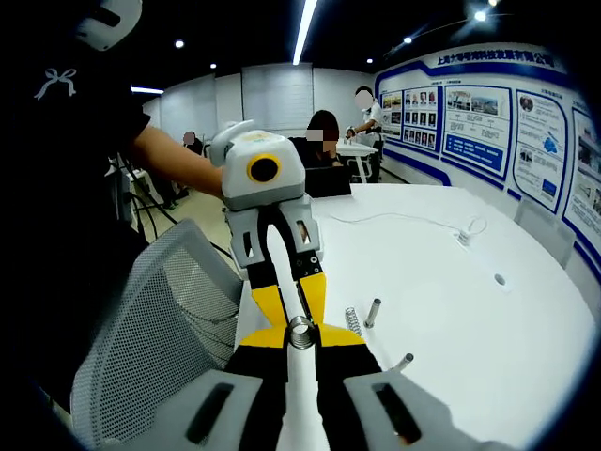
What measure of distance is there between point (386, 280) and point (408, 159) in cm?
368.8

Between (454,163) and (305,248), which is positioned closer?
(305,248)

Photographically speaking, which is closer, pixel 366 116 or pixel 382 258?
pixel 382 258

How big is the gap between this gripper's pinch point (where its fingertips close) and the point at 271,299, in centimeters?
3.6

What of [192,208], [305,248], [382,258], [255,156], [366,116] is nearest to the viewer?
[255,156]

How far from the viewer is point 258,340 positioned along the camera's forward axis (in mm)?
81

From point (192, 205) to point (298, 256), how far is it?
3.367 m

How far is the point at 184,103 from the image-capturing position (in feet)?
11.501

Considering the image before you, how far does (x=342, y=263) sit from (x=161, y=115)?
587.4cm

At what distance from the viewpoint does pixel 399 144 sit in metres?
3.350

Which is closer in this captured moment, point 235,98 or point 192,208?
point 192,208

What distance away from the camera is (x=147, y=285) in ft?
0.657

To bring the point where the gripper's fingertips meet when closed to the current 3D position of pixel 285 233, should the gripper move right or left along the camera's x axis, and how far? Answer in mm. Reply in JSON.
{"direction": "left", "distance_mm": 22}

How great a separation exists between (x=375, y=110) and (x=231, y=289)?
115.42 inches

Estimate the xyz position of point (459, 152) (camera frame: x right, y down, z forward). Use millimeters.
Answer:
(2060, -1060, 1857)

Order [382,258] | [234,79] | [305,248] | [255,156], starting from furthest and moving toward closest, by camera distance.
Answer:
[234,79] > [382,258] > [305,248] > [255,156]

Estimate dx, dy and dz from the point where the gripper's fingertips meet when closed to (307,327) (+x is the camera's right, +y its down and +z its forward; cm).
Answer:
(-0.2, -0.1, -0.9)

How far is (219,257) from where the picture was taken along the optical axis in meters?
0.341

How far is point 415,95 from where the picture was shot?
2.377 m

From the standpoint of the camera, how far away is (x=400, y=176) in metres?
3.630

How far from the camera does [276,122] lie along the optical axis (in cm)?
405.7

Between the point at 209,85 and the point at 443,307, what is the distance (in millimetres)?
5444

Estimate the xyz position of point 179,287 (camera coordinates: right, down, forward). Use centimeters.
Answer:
(-19.2, 8.4, 25.5)

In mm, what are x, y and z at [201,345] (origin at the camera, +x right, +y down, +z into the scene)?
(-163, 178, 247)

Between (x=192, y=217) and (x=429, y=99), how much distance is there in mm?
4019

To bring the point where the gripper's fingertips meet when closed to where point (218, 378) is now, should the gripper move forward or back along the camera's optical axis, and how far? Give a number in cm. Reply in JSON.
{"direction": "back", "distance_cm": 7.7}

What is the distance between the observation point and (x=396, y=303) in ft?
1.002
